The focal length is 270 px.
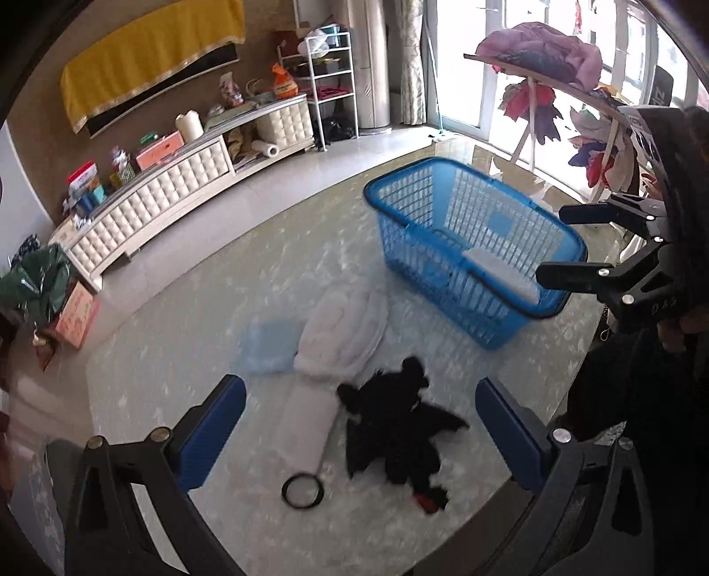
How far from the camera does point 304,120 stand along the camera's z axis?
1.437 m

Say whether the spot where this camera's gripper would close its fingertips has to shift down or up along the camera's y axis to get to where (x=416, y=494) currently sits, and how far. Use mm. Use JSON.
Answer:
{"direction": "down", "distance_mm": 155}

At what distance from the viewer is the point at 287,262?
0.444 meters

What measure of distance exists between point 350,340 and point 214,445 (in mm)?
251

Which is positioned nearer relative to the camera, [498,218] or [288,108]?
[498,218]

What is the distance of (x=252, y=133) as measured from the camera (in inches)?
58.76

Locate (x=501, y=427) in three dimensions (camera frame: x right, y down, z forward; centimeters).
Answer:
(5.1, 4.6, 7.8)

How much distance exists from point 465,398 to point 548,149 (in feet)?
6.374

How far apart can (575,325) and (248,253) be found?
579 mm

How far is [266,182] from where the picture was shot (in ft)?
4.696

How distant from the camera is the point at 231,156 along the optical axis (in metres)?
1.389

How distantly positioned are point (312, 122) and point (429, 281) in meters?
1.702

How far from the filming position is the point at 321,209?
1.723 feet

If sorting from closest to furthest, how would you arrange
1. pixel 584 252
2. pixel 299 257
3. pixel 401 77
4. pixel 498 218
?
pixel 584 252 < pixel 498 218 < pixel 299 257 < pixel 401 77

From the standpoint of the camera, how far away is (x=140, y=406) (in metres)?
0.298

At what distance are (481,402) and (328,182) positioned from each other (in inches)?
57.47

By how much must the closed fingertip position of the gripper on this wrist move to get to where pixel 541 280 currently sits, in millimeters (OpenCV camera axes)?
(115, -46, 11)

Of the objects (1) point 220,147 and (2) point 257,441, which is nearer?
(2) point 257,441

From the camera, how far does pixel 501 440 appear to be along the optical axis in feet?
0.251

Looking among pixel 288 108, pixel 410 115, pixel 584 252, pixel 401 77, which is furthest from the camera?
pixel 410 115

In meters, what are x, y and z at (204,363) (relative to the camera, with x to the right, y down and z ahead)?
(-0.225, 0.097, 0.343)

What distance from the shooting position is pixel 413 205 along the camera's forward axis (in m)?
0.394

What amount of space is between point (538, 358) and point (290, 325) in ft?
1.158

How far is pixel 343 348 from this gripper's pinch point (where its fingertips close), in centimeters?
18.9

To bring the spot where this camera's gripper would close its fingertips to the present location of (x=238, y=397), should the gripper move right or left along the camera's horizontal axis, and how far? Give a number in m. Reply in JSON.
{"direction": "left", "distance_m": 0.048}

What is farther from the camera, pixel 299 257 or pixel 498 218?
pixel 299 257

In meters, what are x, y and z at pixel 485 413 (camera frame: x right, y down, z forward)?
(0.050, 0.045, 0.091)
